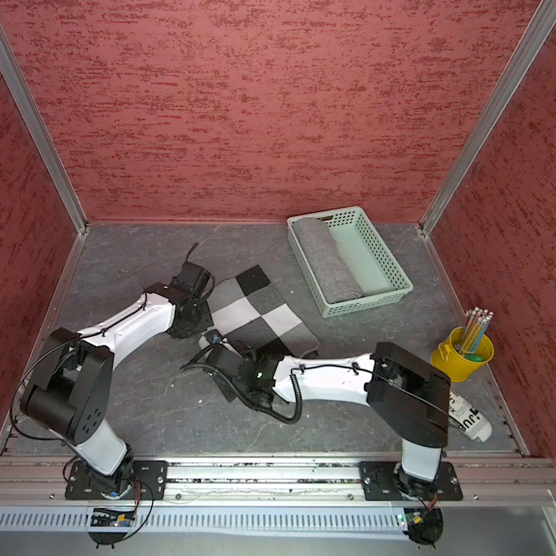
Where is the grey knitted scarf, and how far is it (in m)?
(316, 237), 1.088 m
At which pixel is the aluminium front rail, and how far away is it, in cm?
(44, 481), 76.9 cm
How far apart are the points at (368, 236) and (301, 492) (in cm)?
73.2
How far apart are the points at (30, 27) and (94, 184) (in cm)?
44.5
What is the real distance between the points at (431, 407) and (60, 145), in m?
1.09
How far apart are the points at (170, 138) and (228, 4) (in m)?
0.36
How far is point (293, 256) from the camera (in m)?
1.15
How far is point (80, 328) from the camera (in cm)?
98.4
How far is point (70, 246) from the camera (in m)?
1.23
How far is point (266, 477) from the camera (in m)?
0.77
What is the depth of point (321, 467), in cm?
78.6
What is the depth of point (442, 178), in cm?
113.0
